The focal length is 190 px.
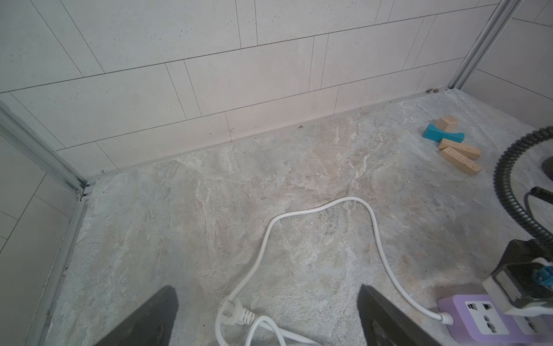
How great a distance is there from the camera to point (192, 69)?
1.358ft

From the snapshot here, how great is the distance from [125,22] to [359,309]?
49.9 centimetres

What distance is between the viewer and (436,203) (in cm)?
37.7

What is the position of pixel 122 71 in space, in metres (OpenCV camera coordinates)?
(-0.285, -0.202, 0.378)

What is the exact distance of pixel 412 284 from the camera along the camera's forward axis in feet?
0.969

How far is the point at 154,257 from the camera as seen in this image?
337mm

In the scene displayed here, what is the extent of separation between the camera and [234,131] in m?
0.534

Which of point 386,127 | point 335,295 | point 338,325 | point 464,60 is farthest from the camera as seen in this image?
point 464,60

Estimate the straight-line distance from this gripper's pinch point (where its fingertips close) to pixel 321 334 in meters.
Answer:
0.233

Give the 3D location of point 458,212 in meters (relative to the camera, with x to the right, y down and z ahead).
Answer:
(0.356, 0.056, 0.364)

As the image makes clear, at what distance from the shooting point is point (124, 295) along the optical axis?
0.993ft

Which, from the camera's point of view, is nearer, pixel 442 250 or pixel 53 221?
pixel 442 250

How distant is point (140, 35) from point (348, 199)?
0.489 m

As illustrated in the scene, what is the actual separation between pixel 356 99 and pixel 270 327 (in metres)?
0.596

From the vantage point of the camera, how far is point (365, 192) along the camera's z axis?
0.398 metres

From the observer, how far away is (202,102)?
18.16 inches

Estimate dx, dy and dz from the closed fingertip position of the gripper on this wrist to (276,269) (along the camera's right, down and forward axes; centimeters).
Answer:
(1.2, 8.4, 22.1)

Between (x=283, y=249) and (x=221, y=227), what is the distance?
0.123 meters

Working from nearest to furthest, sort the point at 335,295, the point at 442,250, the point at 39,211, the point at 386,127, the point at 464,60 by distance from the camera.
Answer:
1. the point at 335,295
2. the point at 442,250
3. the point at 39,211
4. the point at 386,127
5. the point at 464,60

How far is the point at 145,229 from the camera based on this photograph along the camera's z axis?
14.60 inches

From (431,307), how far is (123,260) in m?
0.492

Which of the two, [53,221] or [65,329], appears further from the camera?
[53,221]

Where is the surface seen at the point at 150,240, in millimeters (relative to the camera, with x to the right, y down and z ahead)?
(-217, 102, 356)

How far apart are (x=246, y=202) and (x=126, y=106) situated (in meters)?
0.325

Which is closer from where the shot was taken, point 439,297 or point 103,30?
point 439,297

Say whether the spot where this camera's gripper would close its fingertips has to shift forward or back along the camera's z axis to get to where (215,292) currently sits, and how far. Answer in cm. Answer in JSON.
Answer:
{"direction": "forward", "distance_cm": 20.5}

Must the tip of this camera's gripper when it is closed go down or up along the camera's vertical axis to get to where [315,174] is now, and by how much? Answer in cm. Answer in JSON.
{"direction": "up", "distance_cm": 6.4}
